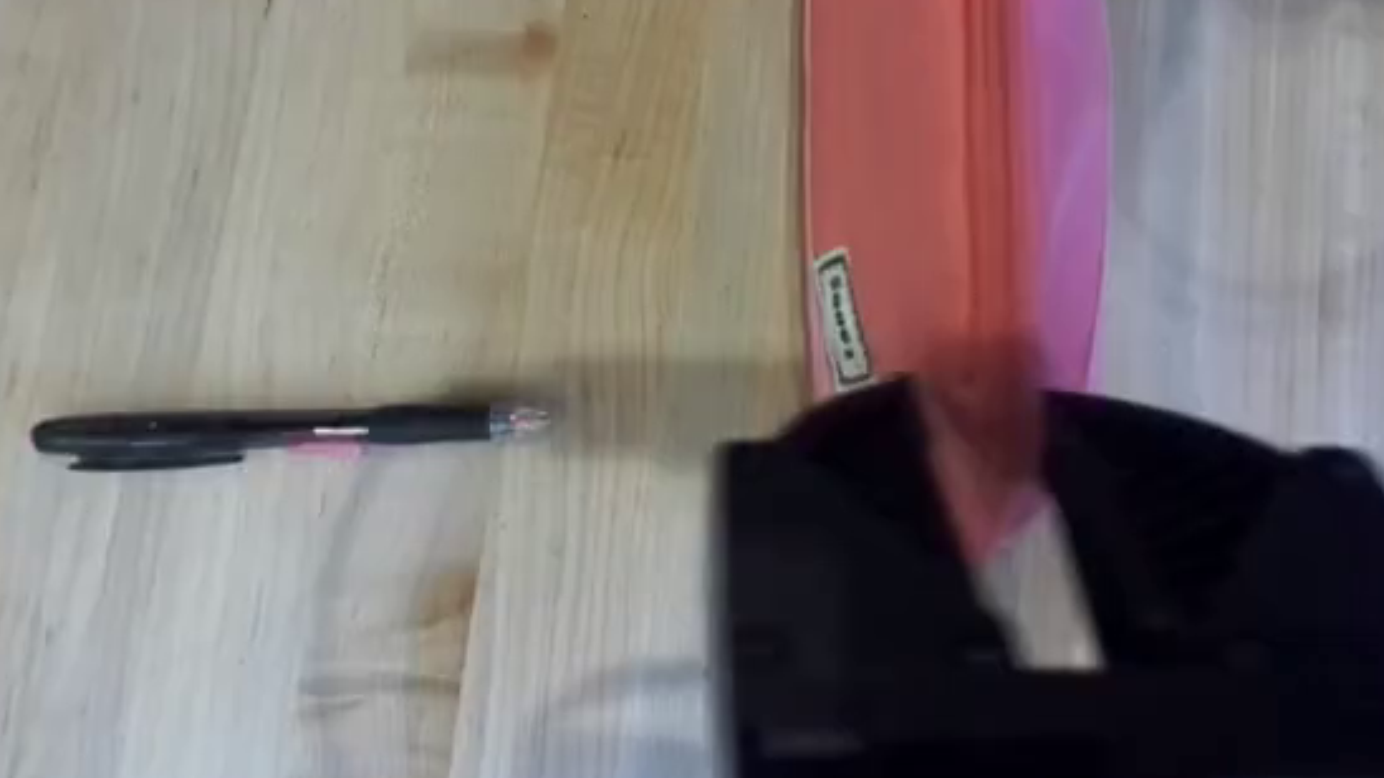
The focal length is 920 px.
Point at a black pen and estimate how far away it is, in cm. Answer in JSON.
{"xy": [112, 440], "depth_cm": 26.1}
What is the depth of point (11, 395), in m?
0.270
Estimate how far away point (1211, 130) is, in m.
0.297
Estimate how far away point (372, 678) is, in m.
0.263
